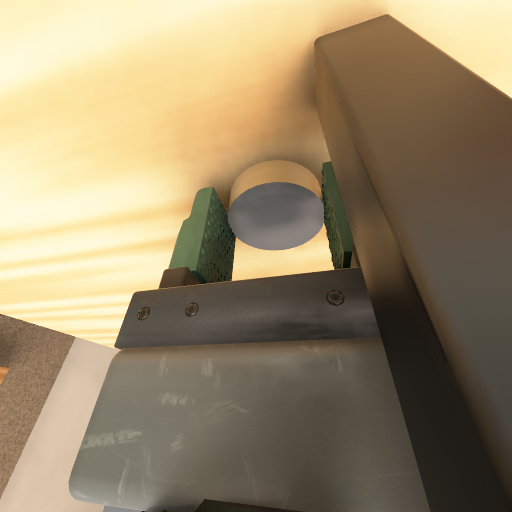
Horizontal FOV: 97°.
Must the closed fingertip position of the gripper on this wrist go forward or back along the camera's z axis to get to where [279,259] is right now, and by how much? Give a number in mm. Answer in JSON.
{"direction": "forward", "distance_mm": 76}

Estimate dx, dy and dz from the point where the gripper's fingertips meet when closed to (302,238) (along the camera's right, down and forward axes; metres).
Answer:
(0.020, 0.019, 0.016)

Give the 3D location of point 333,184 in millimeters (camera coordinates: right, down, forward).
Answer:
(33, -30, 96)

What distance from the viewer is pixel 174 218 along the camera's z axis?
6.42 inches

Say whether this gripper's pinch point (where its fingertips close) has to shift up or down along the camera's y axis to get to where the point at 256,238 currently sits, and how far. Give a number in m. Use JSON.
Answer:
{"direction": "down", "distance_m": 0.019}

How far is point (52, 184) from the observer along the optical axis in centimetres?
14.1

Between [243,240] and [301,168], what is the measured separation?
5.5 cm

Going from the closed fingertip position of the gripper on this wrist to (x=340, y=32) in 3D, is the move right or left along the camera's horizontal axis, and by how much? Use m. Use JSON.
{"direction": "right", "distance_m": 0.020}

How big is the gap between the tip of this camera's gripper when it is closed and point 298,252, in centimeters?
7.7

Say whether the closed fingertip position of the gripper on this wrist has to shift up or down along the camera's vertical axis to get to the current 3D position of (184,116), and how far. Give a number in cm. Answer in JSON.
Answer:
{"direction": "up", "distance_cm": 3.6}

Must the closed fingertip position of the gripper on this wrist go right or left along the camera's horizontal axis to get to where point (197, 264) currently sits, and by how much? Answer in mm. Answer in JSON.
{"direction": "left", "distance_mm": 33}

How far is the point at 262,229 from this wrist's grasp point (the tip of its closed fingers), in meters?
0.018

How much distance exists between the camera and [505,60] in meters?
0.087

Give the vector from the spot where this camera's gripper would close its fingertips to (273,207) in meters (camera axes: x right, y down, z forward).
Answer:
(0.000, 0.004, -0.005)

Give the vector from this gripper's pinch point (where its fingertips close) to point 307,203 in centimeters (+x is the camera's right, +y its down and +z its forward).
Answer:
(1.8, 0.2, -0.8)

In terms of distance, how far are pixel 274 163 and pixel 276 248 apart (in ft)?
0.183

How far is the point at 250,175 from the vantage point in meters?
0.118

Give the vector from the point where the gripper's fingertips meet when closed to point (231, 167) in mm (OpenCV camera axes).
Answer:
(-23, -20, 0)

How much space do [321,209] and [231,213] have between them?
0.162ft

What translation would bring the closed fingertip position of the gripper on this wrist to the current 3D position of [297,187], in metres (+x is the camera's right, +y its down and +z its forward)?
(0.011, -0.003, -0.017)
